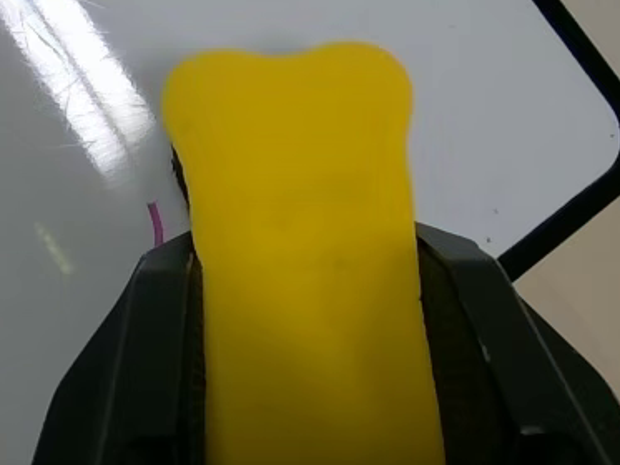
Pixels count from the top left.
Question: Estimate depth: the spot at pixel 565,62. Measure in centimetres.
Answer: 12.3 cm or so.

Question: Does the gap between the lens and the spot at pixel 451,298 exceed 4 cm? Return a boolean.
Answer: True

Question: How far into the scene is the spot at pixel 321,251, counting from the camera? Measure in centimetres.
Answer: 8.6 cm, roughly.

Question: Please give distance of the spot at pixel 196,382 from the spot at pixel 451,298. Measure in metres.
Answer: I get 0.031 m.

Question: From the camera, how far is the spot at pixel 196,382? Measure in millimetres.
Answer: Its depth is about 72 mm.

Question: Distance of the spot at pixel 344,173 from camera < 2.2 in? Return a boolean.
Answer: False

